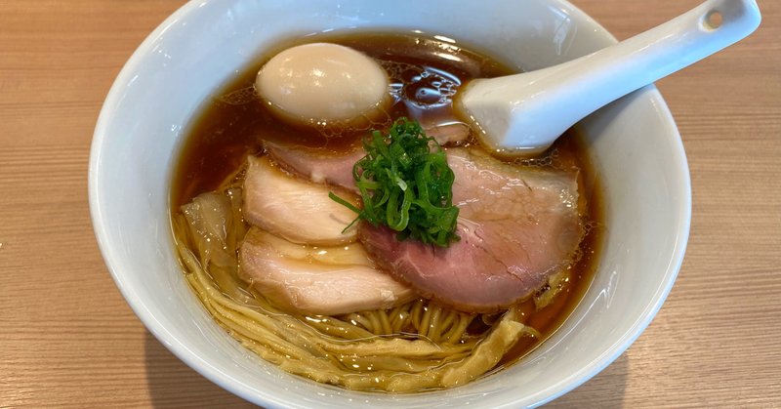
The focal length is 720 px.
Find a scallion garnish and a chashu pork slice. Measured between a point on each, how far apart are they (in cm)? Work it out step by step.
Scallion garnish: at (406, 184), depth ≈ 24.5 cm
Chashu pork slice: at (491, 236), depth ≈ 26.4 cm
Gap across the image ≈ 3.6 cm
Depth gap = 26.4 − 24.5 = 1.9 cm
Total distance = √(gap across the image² + depth gap²) = √(3.6² + 1.9²) = 4.1 cm
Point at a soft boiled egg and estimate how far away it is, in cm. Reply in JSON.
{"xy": [323, 85], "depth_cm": 29.5}
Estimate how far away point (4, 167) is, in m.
0.316
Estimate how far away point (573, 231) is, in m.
0.271
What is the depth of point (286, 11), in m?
0.305
